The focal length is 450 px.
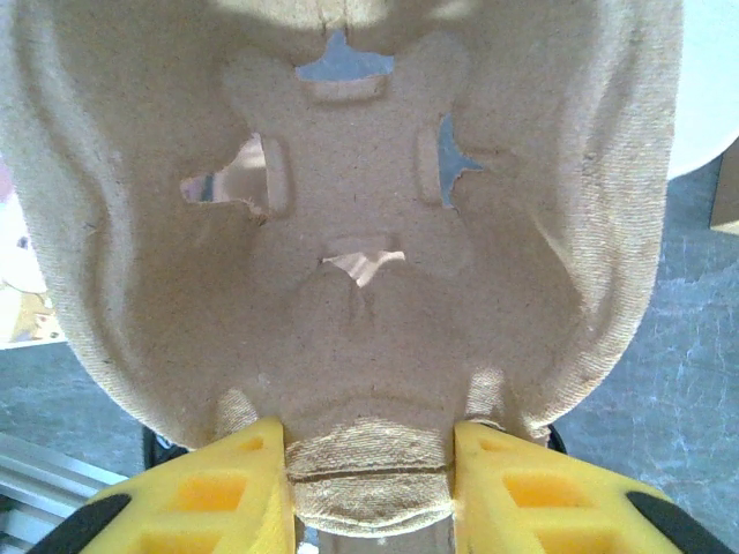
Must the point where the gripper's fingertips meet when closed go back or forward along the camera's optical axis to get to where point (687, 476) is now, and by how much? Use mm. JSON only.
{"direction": "forward", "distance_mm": 246}

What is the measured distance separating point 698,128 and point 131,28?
187 mm

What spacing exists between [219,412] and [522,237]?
7.1cm

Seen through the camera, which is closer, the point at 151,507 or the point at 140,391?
the point at 151,507

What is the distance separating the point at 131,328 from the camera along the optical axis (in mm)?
82

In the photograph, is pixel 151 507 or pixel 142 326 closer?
pixel 151 507

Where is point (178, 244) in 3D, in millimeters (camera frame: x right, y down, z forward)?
(-39, -6, 90)

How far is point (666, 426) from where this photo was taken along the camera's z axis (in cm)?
34.3

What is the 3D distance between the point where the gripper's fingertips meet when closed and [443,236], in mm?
49

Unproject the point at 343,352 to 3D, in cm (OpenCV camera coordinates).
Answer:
(-0.6, 1.6, 9.4)

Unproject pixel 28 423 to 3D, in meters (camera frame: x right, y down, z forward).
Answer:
(-0.309, 0.134, 0.400)

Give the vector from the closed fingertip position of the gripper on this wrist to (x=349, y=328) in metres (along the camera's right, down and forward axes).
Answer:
(-0.006, -0.023, 0.004)

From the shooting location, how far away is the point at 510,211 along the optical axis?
3.64 inches

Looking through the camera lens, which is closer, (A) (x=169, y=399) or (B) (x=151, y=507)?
(B) (x=151, y=507)

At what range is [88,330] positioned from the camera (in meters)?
0.08

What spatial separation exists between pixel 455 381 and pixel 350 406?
2.2cm

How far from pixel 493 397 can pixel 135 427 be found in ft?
1.29

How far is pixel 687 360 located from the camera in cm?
34.4

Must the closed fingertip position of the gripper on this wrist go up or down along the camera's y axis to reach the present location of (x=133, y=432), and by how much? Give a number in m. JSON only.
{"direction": "down", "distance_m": 0.103}

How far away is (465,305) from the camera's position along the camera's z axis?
0.10 m

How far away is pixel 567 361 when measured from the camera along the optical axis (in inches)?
3.28

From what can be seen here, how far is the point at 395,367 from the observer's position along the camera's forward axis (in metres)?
0.09

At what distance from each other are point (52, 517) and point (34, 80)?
1.554 feet

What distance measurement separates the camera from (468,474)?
0.249ft

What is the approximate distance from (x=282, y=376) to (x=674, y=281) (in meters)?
0.36
